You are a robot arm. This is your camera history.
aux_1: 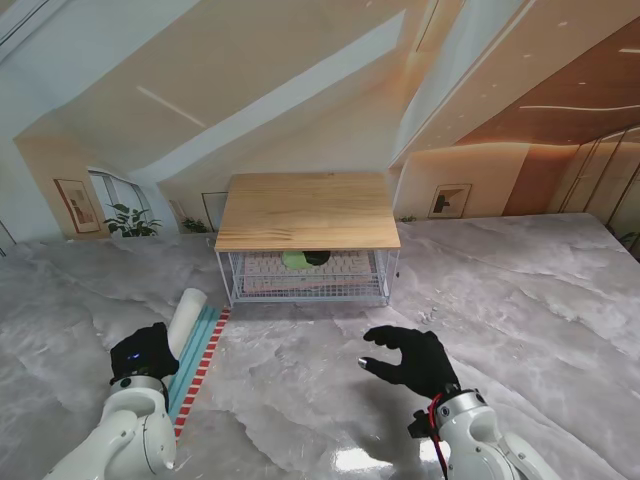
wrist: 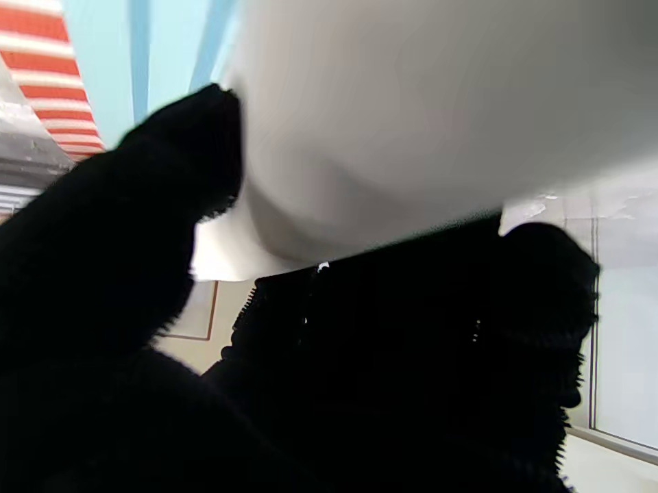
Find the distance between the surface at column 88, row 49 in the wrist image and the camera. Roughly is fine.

11 cm

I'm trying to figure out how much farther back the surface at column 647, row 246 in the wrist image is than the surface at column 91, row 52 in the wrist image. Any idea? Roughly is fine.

24 cm

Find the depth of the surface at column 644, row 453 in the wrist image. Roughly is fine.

49 cm

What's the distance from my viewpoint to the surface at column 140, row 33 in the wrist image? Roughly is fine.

10 cm

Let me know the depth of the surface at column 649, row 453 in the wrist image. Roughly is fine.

49 cm

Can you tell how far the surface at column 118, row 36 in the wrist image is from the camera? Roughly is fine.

10 cm

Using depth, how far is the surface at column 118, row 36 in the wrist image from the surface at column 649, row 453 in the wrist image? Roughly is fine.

68 cm

